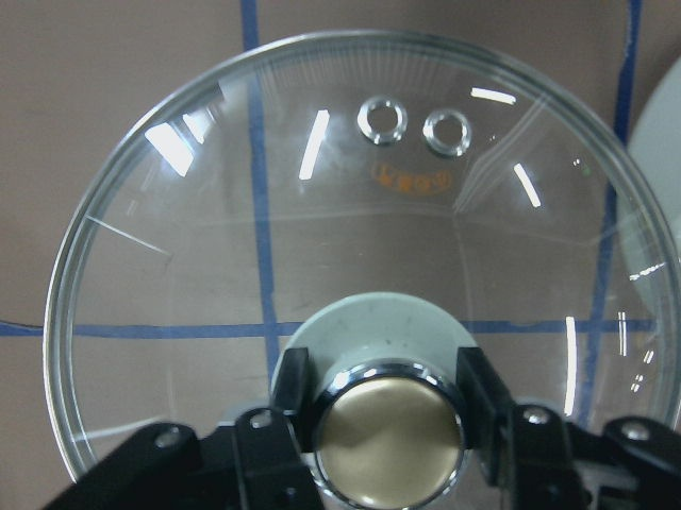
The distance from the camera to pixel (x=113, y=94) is 12.9 inches.
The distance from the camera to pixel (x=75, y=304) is 7.2 inches.
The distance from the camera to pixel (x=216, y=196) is 11.5 inches.
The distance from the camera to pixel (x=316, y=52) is 7.3 inches.
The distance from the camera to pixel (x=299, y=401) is 4.7 inches.
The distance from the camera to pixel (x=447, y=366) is 5.7 inches.
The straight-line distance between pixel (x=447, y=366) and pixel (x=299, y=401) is 1.9 inches.
